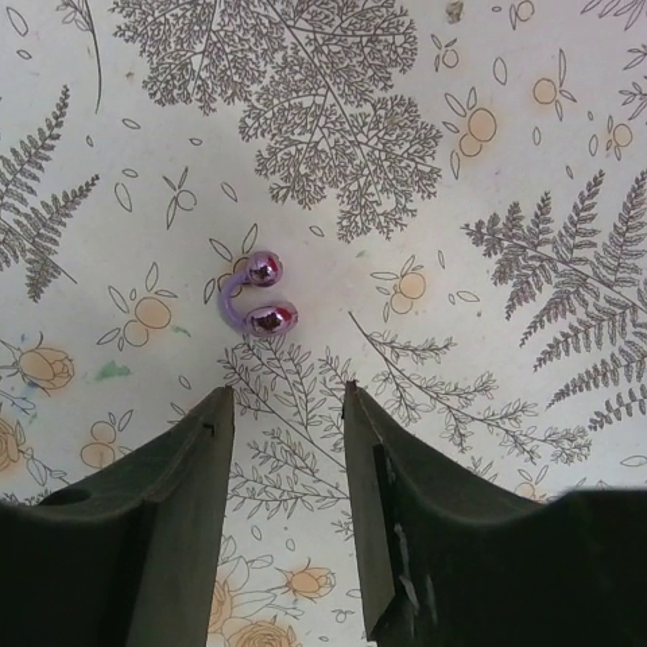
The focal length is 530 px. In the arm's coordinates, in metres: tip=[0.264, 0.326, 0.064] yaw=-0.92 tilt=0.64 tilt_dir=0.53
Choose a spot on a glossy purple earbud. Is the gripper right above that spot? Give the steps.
Glossy purple earbud: at (272, 320)
Where the gripper would land: (278, 349)
Offset right in the picture ≈ -0.002 m
Offset up in the picture ≈ 0.012 m
Picture right, in the arm's axes = (cos(yaw), sin(yaw)) = (cos(-0.92), sin(-0.92)) = (0.606, -0.796)
Picture up, in the arm's axes = (-sin(yaw), cos(yaw)) = (0.796, 0.606)
Move = offset right × picture right + offset up × picture up = -0.002 × (0.606, -0.796) + 0.012 × (0.796, 0.606) = (0.008, 0.009) m
New position = tip + move = (0.264, 0.326) + (0.008, 0.009) = (0.272, 0.335) m
Length of the move = √(0.008² + 0.009²) = 0.012 m
Lined up (within 0.02 m)? 0.012 < 0.02, so yes
